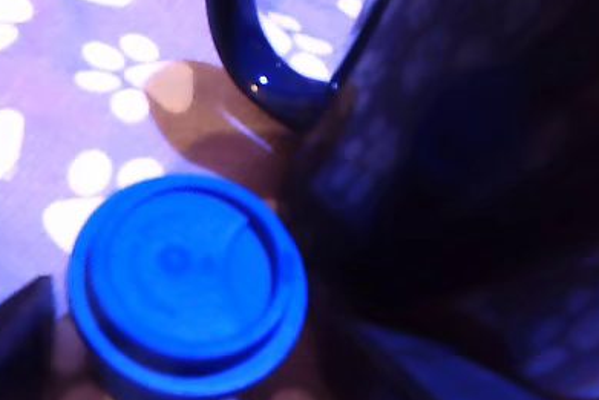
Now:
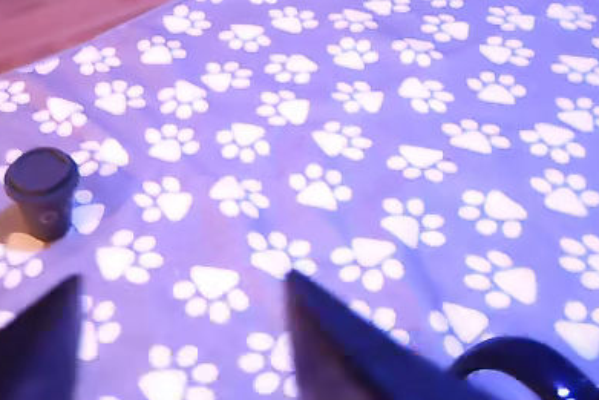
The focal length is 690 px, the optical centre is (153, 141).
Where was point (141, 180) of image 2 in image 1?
out of view
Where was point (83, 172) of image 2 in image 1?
out of view
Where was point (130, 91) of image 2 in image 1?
out of view
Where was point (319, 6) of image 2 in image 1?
out of view
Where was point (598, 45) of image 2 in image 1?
out of view
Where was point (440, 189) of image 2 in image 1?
out of view
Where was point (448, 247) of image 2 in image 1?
out of view
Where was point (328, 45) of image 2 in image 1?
out of view
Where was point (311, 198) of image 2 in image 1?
out of view
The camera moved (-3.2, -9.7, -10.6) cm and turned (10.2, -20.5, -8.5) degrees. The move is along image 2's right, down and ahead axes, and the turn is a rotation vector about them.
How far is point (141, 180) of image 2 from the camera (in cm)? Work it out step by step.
In image 1: out of view, so can't triangulate
Estimated depth: about 38.1 cm
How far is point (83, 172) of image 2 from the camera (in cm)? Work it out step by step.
In image 1: out of view, so can't triangulate
Estimated depth: about 38.6 cm
